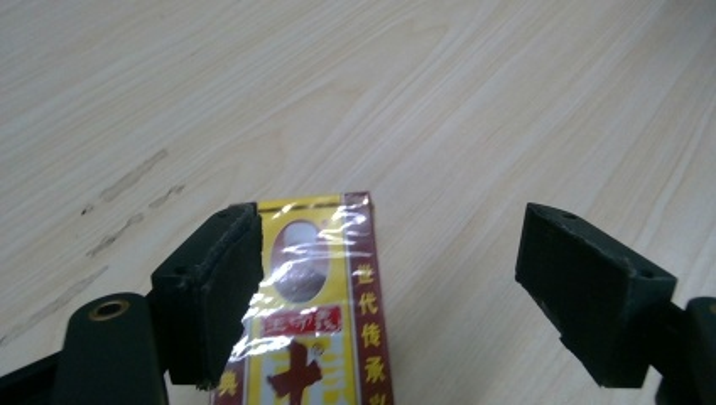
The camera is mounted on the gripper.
<question>In this picture, how far from the camera is the packet at x=326, y=296 in m? Return JSON.</question>
<answer>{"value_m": 0.133}</answer>
<question>How far is the point at x=559, y=98 from where the picture was taken in m? Return JSON.</question>
<answer>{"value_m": 0.206}</answer>
<question>From this vantage point, how far off is the point at x=580, y=196 in m? Return JSON.</question>
<answer>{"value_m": 0.175}</answer>
<question>Based on this photo, what's the distance between the point at x=559, y=98 and the packet at x=326, y=296 in m? Return JSON.</question>
<answer>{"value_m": 0.172}</answer>
<question>What's the depth to the point at x=542, y=279 in m? Return JSON.</question>
<answer>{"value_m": 0.088}</answer>
<question>Tell me the distance from the viewpoint to the point at x=279, y=171. [m] Return JSON.</question>
<answer>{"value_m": 0.190}</answer>
<question>Between the point at x=634, y=17 and the point at x=186, y=142, which is at greater depth? Return JSON.</question>
<answer>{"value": "point at x=634, y=17"}</answer>
<question>Checking: how far is the point at x=176, y=329 from my camera right now in m? Return JSON.</question>
<answer>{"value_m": 0.066}</answer>
